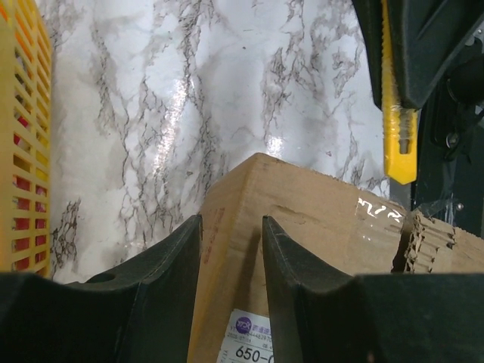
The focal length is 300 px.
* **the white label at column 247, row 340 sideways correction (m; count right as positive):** +0.008
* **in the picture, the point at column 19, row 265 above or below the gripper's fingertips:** below
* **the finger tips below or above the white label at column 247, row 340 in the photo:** above
